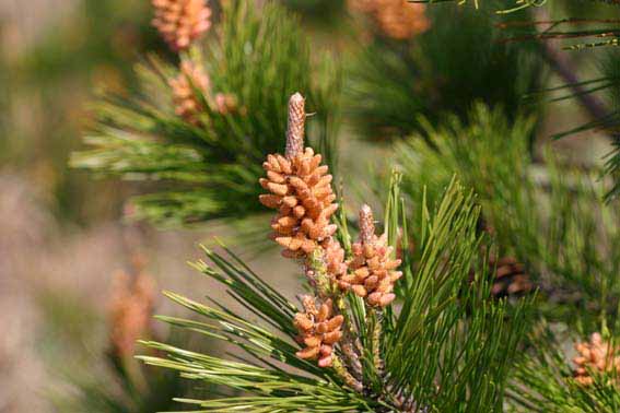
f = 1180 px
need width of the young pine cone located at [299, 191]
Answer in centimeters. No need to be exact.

Looks like 3 cm.

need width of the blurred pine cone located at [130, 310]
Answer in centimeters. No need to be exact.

Looks like 3 cm.

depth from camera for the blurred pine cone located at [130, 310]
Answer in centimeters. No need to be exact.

I'd say 78 cm.

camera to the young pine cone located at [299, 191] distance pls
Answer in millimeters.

About 458 mm.

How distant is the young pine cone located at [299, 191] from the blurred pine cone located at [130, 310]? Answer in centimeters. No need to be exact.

roughly 35 cm

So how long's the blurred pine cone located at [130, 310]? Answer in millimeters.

I'd say 64 mm.

